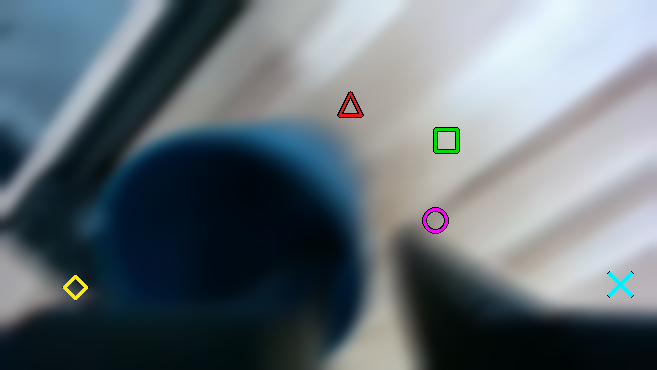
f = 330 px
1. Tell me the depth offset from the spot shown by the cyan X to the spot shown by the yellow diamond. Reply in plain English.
It's 0.045 meters farther away.
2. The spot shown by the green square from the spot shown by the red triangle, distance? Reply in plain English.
About 0.053 meters.
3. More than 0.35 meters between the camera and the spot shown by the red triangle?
Nope
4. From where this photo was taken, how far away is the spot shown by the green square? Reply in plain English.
I'd estimate 0.173 meters.
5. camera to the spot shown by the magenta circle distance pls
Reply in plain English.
Close to 0.187 meters.
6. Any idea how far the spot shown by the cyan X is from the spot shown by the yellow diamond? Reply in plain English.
Around 0.340 meters, point to point.
